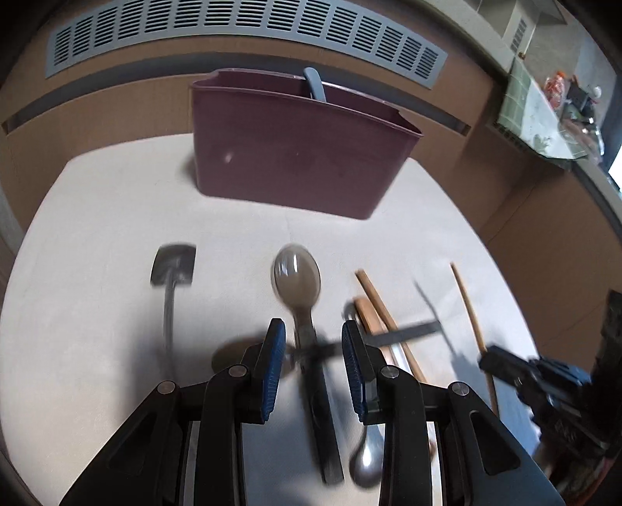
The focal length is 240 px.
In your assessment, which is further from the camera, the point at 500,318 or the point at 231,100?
the point at 500,318

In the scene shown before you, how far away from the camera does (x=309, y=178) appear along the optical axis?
0.19m

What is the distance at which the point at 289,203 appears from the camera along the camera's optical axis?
21.2 cm

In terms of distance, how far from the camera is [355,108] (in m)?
0.20

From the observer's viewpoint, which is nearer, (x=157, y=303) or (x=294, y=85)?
(x=157, y=303)

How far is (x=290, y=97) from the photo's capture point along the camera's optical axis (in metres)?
0.13

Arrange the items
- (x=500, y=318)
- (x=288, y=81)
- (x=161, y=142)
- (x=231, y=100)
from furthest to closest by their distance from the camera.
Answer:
(x=161, y=142) → (x=500, y=318) → (x=288, y=81) → (x=231, y=100)

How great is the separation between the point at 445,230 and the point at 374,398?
0.879 feet

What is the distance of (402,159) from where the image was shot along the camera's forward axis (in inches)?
6.91

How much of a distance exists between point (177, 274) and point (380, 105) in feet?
0.78

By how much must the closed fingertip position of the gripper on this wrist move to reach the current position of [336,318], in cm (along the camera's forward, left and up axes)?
(3.3, -1.7, -0.4)

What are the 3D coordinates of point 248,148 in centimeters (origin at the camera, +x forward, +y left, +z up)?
(16.3, 4.9, 8.7)

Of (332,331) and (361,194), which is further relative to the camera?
(361,194)

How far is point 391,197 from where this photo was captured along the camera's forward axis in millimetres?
278

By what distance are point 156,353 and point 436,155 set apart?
1.736ft

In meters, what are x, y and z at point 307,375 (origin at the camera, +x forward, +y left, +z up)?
(0.133, 0.003, -0.068)

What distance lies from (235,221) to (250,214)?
0.01 meters

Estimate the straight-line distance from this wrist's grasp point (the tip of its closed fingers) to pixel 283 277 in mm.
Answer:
43

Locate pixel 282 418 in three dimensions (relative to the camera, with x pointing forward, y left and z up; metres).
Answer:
(0.115, 0.017, -0.088)

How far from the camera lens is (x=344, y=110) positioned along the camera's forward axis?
140mm

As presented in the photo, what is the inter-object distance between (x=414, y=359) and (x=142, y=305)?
7.70 inches

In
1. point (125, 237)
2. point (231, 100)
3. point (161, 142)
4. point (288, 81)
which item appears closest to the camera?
point (231, 100)

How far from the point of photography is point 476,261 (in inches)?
10.14

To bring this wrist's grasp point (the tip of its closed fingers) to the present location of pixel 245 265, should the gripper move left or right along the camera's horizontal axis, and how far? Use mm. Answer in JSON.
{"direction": "left", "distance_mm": 48}

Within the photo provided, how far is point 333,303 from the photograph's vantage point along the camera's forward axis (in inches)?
6.68

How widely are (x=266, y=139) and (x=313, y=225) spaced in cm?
8.6

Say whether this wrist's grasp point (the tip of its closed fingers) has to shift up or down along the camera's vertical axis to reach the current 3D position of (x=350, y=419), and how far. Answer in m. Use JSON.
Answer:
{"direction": "down", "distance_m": 0.061}
